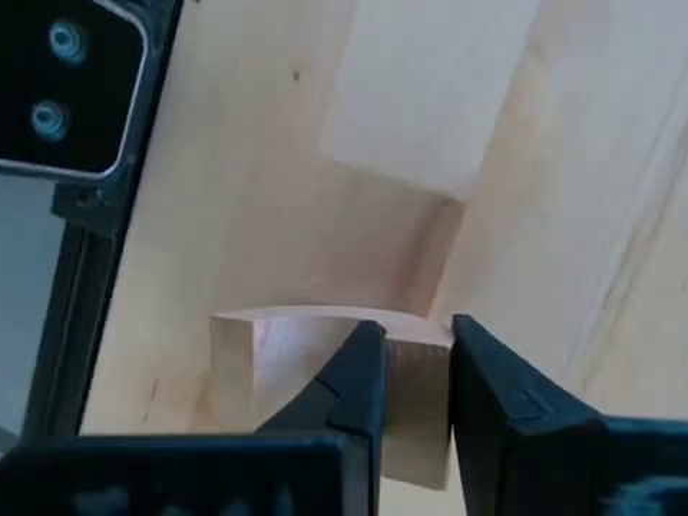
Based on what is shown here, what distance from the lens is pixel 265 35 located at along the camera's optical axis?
0.414ft

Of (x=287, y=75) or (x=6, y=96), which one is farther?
(x=287, y=75)

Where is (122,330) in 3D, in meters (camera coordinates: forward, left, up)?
(0.146, 0.068, -0.022)

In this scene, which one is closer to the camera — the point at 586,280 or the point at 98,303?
the point at 586,280

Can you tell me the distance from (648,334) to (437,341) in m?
0.056

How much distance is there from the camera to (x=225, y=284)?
136 millimetres

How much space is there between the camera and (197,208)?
0.136 metres

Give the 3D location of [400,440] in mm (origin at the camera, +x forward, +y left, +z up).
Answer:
(93, -12, -37)

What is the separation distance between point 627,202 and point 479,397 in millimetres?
67

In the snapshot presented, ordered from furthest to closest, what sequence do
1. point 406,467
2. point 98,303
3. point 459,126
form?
point 98,303 → point 459,126 → point 406,467

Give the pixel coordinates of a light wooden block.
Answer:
(274, 367)

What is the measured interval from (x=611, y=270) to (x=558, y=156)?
3.0cm

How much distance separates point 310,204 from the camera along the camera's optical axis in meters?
0.127

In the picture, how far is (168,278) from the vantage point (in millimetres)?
140

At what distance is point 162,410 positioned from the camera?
14.5 centimetres

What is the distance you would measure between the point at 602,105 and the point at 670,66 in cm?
1.6

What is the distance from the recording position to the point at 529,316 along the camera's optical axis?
115mm

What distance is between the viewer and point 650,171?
105 millimetres
